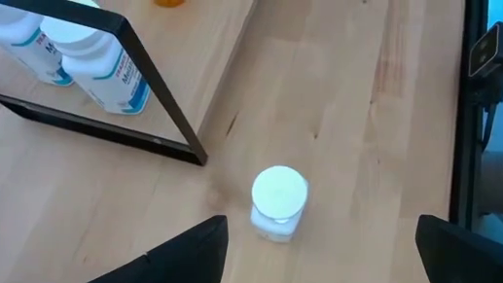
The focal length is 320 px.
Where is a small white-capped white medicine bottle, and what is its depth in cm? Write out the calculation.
Position in the image: (281, 186)
Opposite edges: (252, 194), (302, 211)
Size in pixels = sqrt((302 - 252)**2 + (211 - 194)**2) = 53 px
Real size ~ 3.8 cm
Depth = focal length * real size / size in pixels = 320 * 3.8 / 53 = 22.9 cm
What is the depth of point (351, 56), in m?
0.366
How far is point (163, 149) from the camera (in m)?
0.311
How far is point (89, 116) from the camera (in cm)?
27.6
